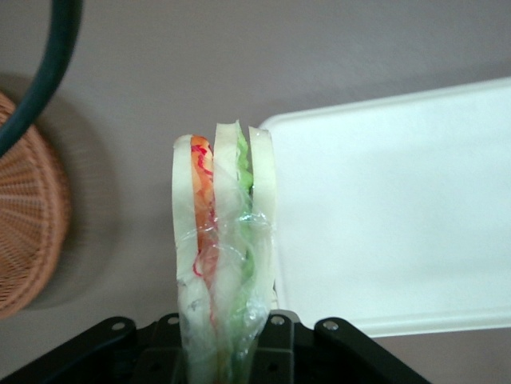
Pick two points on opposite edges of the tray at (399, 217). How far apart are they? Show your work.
Real span ≈ 27.1 cm
Edges: (385, 99), (402, 335)
Span in pixels = √((402 − 385)² + (335 − 99)²) = 237 px
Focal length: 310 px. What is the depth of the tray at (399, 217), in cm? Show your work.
Distance = focal length × real span ÷ span in pixels = 310 × 27.1 ÷ 237 = 35.4 cm
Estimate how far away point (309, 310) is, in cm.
36.9
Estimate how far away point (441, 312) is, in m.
0.355
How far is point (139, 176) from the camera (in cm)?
36.3
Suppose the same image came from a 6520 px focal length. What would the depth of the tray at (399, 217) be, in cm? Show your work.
Distance = focal length × real span ÷ span in pixels = 6520 × 27.1 ÷ 237 = 745.5 cm
